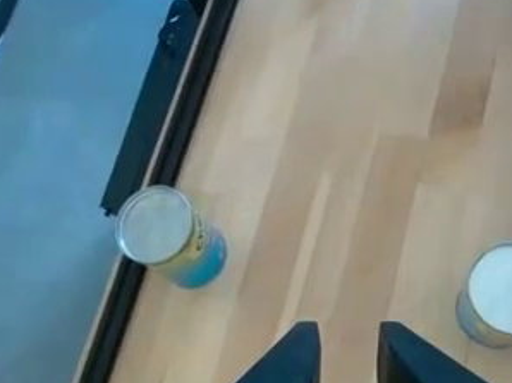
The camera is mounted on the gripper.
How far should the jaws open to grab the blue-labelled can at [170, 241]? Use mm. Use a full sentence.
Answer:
The width across the blue-labelled can at [170, 241] works out to 60 mm.
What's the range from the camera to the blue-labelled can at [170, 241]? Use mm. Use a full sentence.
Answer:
The range from the camera to the blue-labelled can at [170, 241] is 455 mm.
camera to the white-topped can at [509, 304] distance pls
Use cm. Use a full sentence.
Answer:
The white-topped can at [509, 304] lies at roughly 39.6 cm from the camera.
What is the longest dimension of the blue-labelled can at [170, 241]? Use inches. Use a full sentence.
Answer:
The longest side of the blue-labelled can at [170, 241] is approximately 4.3 in.
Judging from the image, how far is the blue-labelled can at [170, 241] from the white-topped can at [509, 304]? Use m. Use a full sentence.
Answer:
The Euclidean distance from the blue-labelled can at [170, 241] to the white-topped can at [509, 304] measures 0.265 m.
